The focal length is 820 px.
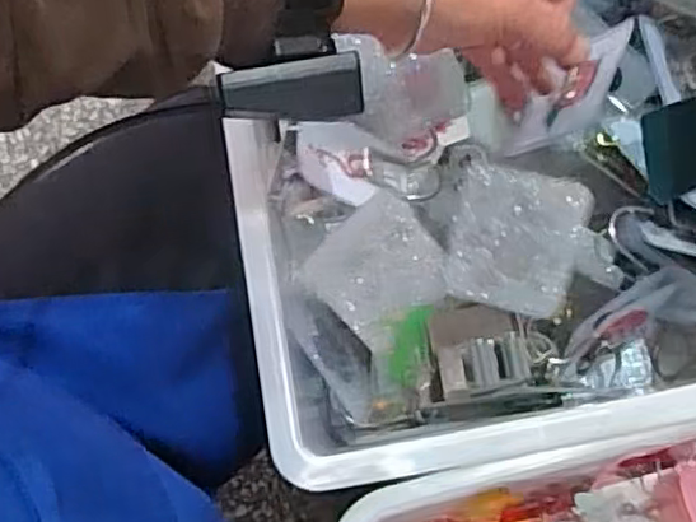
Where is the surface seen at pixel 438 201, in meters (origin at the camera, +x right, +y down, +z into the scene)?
(0.061, -0.040, 0.559)

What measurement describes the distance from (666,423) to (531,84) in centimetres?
21.1

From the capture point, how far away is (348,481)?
17.56 inches

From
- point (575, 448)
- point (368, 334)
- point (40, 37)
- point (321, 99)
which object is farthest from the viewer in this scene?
point (368, 334)

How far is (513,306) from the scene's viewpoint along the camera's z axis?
50.9cm

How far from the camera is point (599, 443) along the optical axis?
1.522ft

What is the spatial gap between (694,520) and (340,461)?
219 mm

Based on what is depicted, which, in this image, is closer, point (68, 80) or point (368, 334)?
point (68, 80)

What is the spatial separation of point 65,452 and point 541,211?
0.993 ft

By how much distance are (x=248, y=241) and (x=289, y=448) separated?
122mm

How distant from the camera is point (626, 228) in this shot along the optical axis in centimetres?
55.8

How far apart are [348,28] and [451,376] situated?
215 millimetres

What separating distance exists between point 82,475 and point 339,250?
190 mm

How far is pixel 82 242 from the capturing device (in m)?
0.52

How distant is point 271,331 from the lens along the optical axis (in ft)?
1.57

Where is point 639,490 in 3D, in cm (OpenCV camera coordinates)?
(17.8, 14.0, 50.1)

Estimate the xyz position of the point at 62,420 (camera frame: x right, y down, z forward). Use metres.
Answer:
(-0.146, 0.082, 0.421)

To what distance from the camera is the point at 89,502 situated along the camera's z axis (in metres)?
0.39

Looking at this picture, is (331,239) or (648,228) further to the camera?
(648,228)

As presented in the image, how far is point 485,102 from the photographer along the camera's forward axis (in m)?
0.65

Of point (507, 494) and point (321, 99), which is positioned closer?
point (321, 99)

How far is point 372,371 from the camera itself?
1.698 feet

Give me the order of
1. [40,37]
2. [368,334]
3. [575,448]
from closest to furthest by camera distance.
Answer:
1. [40,37]
2. [575,448]
3. [368,334]
